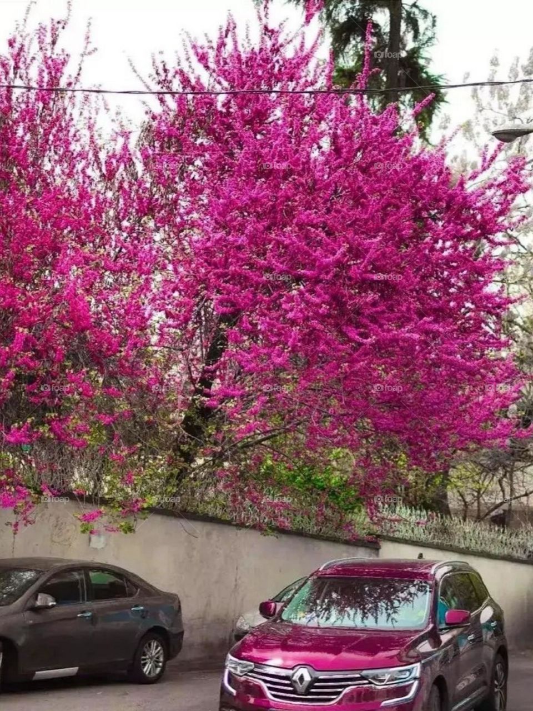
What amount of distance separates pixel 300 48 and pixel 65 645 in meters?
9.35

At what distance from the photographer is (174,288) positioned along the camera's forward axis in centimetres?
1420

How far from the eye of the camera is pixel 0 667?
1081cm

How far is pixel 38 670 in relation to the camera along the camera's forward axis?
438 inches

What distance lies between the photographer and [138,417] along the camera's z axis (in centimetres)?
1468

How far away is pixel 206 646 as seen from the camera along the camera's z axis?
1550cm

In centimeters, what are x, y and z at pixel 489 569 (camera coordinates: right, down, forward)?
(445, 426, 2106)

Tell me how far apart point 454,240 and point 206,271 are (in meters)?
3.35

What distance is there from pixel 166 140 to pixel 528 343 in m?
10.3

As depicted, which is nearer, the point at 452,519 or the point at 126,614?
the point at 126,614

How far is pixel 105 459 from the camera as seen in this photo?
1445cm

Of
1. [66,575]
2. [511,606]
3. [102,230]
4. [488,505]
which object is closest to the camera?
[66,575]

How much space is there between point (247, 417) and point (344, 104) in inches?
203

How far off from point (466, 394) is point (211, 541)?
436 cm

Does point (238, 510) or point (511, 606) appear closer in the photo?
point (238, 510)

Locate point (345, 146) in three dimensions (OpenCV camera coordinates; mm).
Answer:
(1050, -2787, 14156)

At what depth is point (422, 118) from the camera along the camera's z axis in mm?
22719

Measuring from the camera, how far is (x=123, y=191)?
15711mm

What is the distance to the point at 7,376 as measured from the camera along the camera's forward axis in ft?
41.0

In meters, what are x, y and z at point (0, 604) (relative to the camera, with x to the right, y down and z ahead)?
(-2.78, 2.60, 11.06)

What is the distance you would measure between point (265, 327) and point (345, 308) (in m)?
1.06

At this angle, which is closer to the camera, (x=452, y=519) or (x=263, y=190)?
(x=263, y=190)

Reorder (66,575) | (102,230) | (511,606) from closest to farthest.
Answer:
(66,575)
(102,230)
(511,606)
